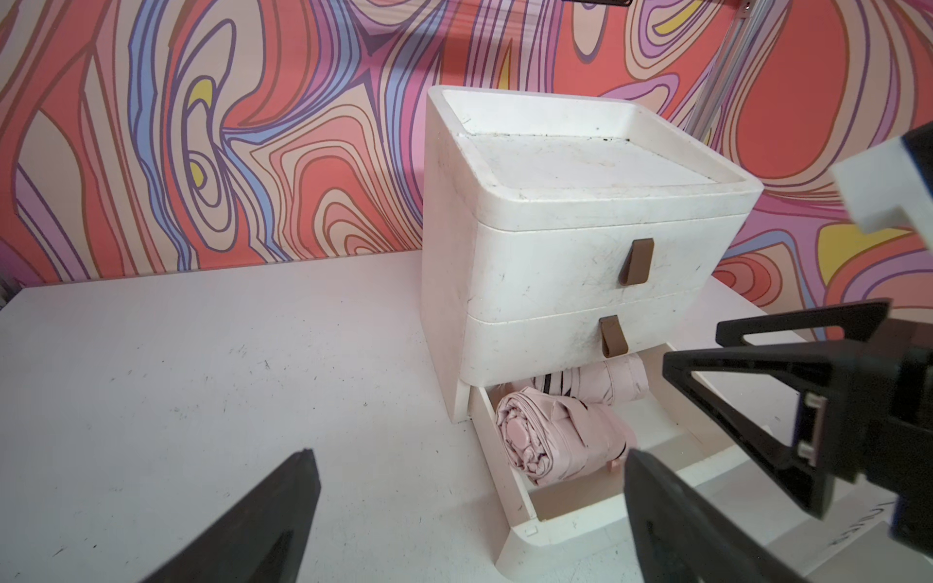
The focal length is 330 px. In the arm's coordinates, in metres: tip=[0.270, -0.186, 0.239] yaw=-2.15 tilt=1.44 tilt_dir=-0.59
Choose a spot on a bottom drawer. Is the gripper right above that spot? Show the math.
Bottom drawer: at (568, 519)
Where the gripper would land: below the image
Offset right in the image ≈ 0.088 m
Offset up in the image ≈ 0.052 m
Image right, in the arm's axes = (cos(yaw), sin(yaw)) = (cos(-2.15), sin(-2.15)) = (-0.547, -0.837)
Image up, in the arm's axes = (-sin(yaw), cos(yaw)) = (0.837, -0.547)
Move = offset right × image right + offset up × image up = 0.088 × (-0.547, -0.837) + 0.052 × (0.837, -0.547) = (-0.005, -0.102) m
Goal = tip + move = (0.270, -0.186) + (-0.005, -0.102) = (0.265, -0.288) m
Length of the move = √((-0.005)² + (-0.102)²) = 0.102 m
Lined up (within 0.02 m)? 0.102 ≥ 0.02, so no
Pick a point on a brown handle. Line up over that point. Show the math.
Brown handle: at (613, 338)
Where the gripper would land: below the image
Offset right in the image ≈ 0.142 m
Offset up in the image ≈ 0.168 m
Image right, in the arm's axes = (cos(yaw), sin(yaw)) = (cos(-2.15), sin(-2.15)) = (-0.547, -0.837)
Image up, in the arm's axes = (-sin(yaw), cos(yaw)) = (0.837, -0.547)
Move = offset right × image right + offset up × image up = 0.142 × (-0.547, -0.837) + 0.168 × (0.837, -0.547) = (0.063, -0.211) m
Goal = tip + move = (0.270, -0.186) + (0.063, -0.211) = (0.333, -0.397) m
Length of the move = √(0.063² + (-0.211)²) = 0.220 m
Lined up already (within 0.02 m)? 0.220 ≥ 0.02, so no
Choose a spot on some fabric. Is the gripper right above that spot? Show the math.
Fabric: at (561, 436)
Where the gripper would land: below the image
Offset right in the image ≈ 0.097 m
Offset up in the image ≈ 0.111 m
Image right, in the arm's axes = (cos(yaw), sin(yaw)) = (cos(-2.15), sin(-2.15)) = (-0.547, -0.837)
Image up, in the arm's axes = (-sin(yaw), cos(yaw)) = (0.837, -0.547)
Move = offset right × image right + offset up × image up = 0.097 × (-0.547, -0.837) + 0.111 × (0.837, -0.547) = (0.040, -0.142) m
Goal = tip + move = (0.270, -0.186) + (0.040, -0.142) = (0.310, -0.328) m
Length of the move = √(0.040² + (-0.142)²) = 0.148 m
Lined up (within 0.02 m)? 0.148 ≥ 0.02, so no
